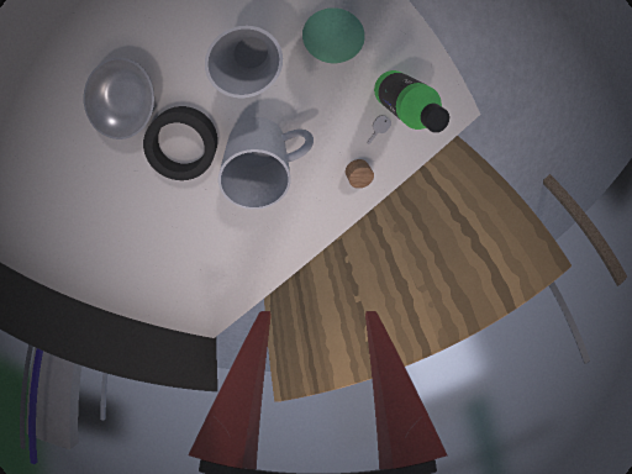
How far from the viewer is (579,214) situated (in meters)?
1.142

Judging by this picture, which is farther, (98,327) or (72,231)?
(98,327)

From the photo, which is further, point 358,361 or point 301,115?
point 358,361

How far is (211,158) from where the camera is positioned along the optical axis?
11.61 inches

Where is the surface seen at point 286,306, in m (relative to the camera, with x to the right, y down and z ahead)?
(-0.125, 0.300, 1.012)

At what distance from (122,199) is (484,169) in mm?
839

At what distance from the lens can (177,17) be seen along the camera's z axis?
0.162 m

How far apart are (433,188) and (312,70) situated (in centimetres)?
54.5

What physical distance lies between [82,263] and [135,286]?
0.167 meters

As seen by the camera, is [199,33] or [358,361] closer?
[199,33]

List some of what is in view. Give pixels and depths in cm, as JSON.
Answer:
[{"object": "cylinder", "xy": [359, 173], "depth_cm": 35.9}, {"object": "bowl", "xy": [119, 98], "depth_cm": 20.6}, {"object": "key", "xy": [379, 126], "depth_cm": 32.3}, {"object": "cup", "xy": [243, 62], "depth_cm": 22.5}, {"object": "bottle", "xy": [411, 101], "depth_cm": 21.6}, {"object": "ball", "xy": [333, 35], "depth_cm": 17.3}]

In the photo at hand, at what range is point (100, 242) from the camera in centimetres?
38.1

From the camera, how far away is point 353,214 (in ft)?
1.509

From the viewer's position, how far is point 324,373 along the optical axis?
72.8 cm

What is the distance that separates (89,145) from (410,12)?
1.604 feet

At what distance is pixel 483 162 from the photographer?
548 millimetres

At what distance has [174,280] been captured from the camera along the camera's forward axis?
524 mm

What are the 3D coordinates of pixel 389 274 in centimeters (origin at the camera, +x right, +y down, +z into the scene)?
(21.6, 11.1, 68.7)
